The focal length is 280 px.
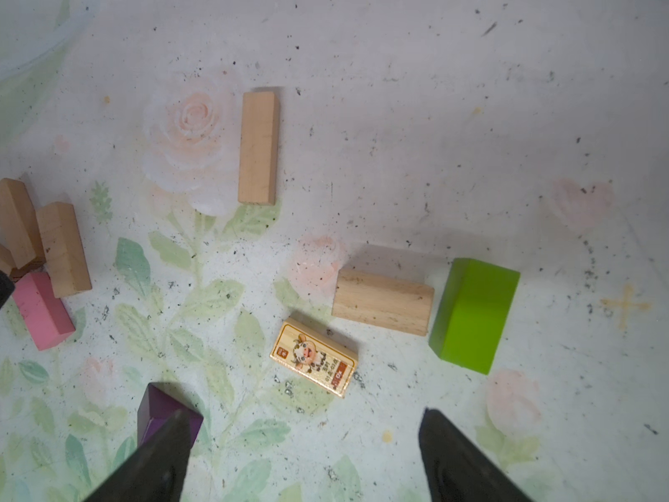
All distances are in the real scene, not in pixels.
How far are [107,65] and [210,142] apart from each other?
12.0 centimetres

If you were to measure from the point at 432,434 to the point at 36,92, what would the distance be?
0.390 m

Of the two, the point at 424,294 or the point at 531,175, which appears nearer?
the point at 424,294

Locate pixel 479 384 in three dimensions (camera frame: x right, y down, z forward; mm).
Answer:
(99, 87, 203)

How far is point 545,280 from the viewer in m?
0.201

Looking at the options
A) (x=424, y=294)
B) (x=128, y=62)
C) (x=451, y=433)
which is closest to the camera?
(x=451, y=433)

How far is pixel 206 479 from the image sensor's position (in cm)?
21.8

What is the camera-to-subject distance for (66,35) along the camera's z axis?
0.237 metres

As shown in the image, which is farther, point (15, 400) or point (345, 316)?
point (15, 400)

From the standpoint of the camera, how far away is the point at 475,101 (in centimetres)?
20.8

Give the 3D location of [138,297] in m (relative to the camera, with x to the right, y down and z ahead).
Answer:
(-0.171, 0.038, 0.226)

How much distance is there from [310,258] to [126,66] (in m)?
0.222

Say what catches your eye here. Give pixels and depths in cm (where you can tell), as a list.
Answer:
- purple block [162, 410]
- green block [475, 315]: 17.6 cm
- printed block [314, 363]: 19.7 cm
- tan block [384, 302]: 18.0 cm
- lone plank [258, 147]: 20.5 cm

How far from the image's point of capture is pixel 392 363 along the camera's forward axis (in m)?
0.208

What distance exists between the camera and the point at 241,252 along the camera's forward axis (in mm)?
219

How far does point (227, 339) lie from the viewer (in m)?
0.218

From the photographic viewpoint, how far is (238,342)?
0.218 meters

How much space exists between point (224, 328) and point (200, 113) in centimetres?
16.5
